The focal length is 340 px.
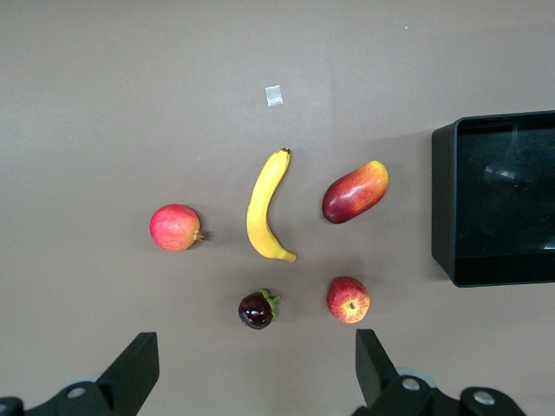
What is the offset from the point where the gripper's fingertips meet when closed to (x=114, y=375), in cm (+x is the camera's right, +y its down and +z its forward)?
(-4.7, -0.6, -4.9)

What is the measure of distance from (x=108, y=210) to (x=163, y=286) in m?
0.166

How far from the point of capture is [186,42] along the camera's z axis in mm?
531

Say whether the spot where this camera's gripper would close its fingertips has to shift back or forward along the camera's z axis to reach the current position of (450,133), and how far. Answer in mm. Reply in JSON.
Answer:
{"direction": "forward", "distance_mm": 298}

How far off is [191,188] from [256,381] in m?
0.382

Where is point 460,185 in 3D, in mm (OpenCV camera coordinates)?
(298, -43, 551)

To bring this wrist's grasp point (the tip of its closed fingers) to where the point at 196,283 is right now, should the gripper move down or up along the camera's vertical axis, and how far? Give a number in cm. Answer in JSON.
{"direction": "down", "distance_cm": 6.8}

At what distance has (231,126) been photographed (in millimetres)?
552

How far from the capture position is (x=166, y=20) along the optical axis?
0.526m

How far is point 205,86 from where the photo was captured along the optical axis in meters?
0.542

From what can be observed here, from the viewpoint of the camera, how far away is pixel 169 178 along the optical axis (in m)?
0.572

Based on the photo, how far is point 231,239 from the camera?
587 mm

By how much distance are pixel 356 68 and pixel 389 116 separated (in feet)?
0.304

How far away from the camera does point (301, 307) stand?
23.75 inches

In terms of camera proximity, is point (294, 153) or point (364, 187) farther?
point (294, 153)

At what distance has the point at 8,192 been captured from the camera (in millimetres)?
589

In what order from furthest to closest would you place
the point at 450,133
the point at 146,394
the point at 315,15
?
the point at 315,15 > the point at 450,133 > the point at 146,394

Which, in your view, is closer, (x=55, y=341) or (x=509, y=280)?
(x=509, y=280)

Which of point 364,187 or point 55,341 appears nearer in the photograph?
point 364,187

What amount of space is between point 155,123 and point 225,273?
0.282m

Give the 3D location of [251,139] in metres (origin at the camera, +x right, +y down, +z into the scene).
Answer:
(-0.048, -0.118, 0.554)

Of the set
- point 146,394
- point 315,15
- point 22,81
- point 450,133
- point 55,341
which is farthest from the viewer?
point 55,341

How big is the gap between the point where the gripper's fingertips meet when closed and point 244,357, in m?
0.511

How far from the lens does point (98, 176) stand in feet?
1.892

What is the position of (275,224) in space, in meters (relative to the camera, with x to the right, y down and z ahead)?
(-0.008, 0.023, 0.579)

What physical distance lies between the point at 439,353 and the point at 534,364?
0.561ft

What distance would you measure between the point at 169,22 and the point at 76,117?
0.221 meters
